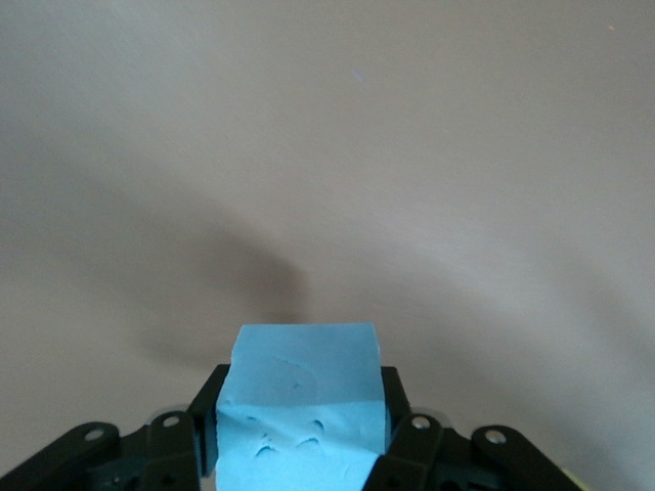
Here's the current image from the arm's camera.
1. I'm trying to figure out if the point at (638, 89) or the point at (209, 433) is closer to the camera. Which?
the point at (209, 433)
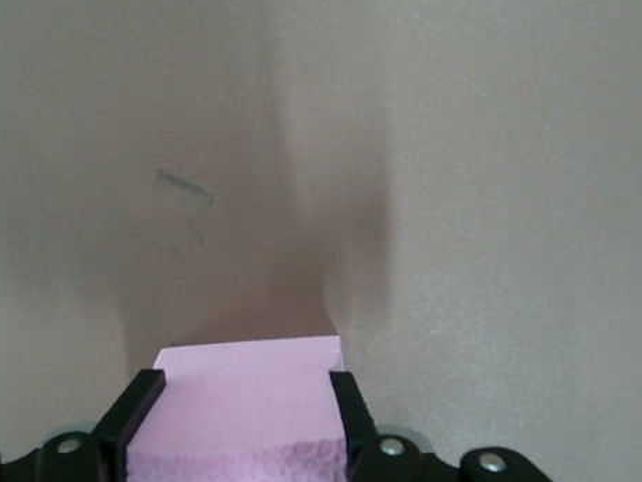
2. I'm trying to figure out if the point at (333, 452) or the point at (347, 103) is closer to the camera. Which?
the point at (333, 452)
